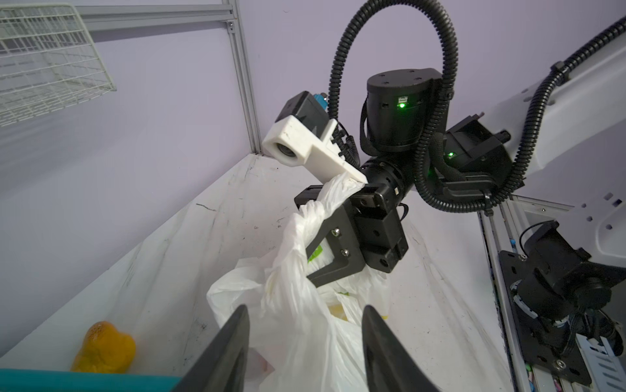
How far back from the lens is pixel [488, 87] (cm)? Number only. 48.2
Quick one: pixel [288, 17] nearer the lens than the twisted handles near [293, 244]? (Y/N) N
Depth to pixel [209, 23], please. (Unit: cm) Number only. 56.4
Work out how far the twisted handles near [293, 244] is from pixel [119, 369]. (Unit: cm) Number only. 35.6
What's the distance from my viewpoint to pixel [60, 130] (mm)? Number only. 362
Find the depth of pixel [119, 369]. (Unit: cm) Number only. 30.2
